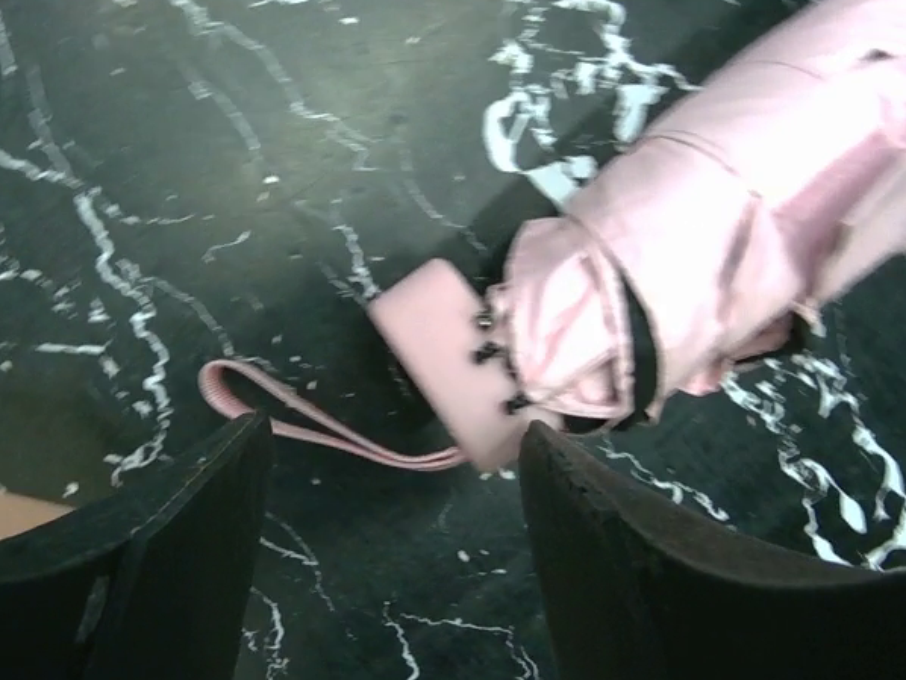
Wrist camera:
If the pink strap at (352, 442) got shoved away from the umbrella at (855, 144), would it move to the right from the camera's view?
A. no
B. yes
A
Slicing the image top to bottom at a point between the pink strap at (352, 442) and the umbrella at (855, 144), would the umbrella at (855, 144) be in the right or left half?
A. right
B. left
A
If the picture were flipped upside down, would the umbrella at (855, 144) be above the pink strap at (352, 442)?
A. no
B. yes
A
